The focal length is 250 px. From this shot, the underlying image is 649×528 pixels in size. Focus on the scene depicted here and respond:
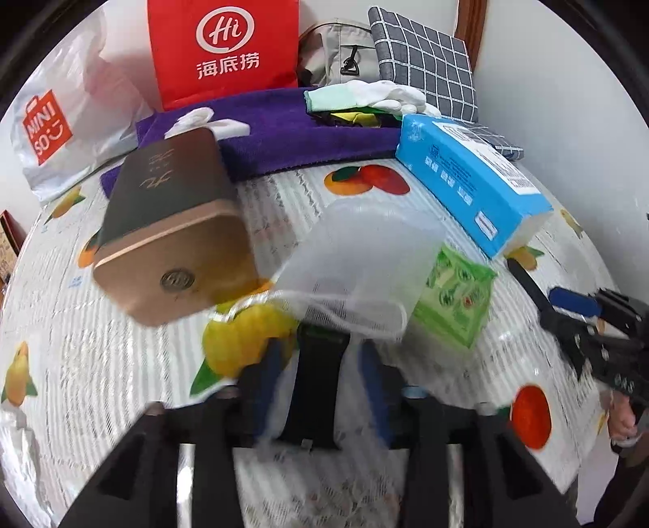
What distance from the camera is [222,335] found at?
127 mm

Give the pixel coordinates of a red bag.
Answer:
(223, 49)

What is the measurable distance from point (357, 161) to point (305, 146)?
62 millimetres

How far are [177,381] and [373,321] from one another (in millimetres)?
105

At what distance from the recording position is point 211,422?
0.197 ft

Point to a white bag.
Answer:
(61,130)

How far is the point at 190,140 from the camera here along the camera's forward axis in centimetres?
13.2

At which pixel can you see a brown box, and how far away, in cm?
[170, 228], 8.8 cm

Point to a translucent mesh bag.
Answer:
(361, 264)

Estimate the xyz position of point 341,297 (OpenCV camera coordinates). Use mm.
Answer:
(9, 7, 112)

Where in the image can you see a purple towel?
[276,126]

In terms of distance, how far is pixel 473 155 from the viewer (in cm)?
16.0

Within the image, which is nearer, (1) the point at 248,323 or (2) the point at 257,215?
(1) the point at 248,323

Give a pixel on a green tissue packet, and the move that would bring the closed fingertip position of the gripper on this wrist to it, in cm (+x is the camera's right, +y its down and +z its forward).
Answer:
[454, 301], offset (7.0, -2.5, -1.5)

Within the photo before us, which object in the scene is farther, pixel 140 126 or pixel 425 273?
pixel 140 126

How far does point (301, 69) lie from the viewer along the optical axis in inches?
12.33

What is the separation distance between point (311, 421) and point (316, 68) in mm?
480

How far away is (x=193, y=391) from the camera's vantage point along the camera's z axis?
107 mm

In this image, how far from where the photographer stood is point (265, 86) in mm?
298

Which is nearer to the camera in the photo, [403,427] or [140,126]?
[403,427]

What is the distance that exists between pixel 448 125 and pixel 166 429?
12.01 inches

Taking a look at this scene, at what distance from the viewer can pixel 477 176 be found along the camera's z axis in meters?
0.153

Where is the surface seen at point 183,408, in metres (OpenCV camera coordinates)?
(-0.047, 0.044, 0.069)
